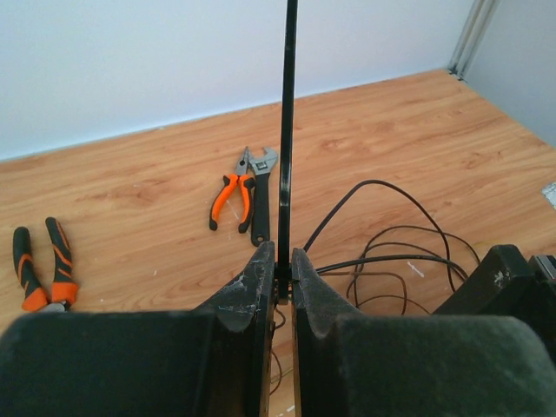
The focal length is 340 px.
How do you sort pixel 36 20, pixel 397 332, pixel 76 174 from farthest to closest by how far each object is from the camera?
pixel 76 174
pixel 36 20
pixel 397 332

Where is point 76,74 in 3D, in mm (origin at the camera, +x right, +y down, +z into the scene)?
(-314, -209, 509)

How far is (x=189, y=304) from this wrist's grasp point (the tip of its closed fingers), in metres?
0.277

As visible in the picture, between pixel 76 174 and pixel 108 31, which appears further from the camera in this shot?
pixel 76 174

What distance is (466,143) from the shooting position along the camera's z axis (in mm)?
588

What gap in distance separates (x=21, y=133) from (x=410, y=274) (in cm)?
62.6

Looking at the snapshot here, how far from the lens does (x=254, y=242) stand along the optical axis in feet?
1.443

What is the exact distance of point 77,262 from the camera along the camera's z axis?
42.1 centimetres

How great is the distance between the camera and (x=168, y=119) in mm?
619

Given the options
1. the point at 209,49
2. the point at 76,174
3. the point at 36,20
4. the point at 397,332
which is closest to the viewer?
the point at 397,332

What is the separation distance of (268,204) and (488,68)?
61.3 centimetres

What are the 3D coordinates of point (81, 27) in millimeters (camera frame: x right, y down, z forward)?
(-283, -258, 469)

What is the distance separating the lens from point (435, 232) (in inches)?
18.17

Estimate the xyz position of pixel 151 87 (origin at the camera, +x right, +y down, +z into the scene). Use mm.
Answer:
(-221, -209, 566)

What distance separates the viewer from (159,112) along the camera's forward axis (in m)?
0.603

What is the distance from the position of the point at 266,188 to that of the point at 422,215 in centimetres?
22.7

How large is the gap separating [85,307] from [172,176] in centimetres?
22.1

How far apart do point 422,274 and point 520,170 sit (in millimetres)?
287

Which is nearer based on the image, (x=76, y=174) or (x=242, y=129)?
(x=76, y=174)

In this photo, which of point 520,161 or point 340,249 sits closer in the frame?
point 340,249

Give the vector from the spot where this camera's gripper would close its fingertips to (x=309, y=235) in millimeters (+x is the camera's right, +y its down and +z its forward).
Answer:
(36, 14, 305)

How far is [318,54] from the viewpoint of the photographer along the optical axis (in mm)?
641

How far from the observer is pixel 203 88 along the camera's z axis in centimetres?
60.2

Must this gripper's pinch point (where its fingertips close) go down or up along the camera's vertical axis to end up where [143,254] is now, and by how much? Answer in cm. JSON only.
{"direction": "down", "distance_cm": 3.7}

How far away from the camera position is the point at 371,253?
1.439ft

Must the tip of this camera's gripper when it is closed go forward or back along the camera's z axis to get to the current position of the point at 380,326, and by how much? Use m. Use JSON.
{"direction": "back", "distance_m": 0.116}

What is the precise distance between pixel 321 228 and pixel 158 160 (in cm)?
29.0
